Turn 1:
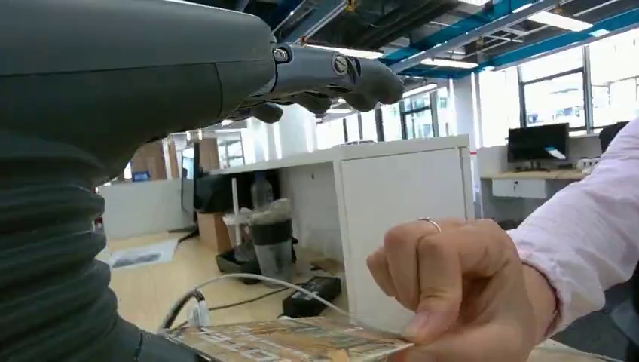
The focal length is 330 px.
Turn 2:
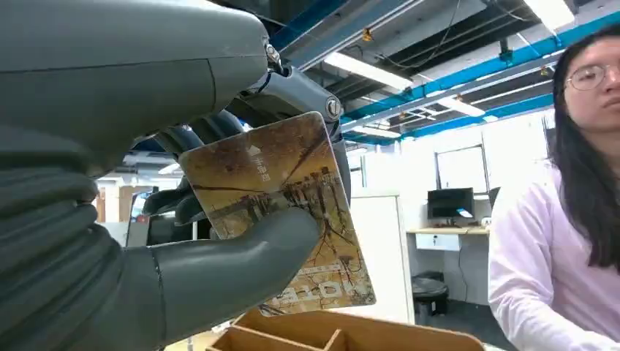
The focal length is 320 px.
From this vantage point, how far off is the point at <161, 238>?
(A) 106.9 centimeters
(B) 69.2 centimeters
(A)
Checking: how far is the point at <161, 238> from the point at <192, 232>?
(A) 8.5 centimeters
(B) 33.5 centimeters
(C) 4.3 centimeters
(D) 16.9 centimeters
(D)
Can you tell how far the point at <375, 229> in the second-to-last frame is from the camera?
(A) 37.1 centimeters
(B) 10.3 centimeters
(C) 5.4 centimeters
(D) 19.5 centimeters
(A)
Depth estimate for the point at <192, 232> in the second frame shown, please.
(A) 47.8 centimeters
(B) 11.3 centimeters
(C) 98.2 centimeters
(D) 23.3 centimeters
(C)
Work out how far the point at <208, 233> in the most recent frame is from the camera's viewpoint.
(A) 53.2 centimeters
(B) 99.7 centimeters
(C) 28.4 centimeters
(B)
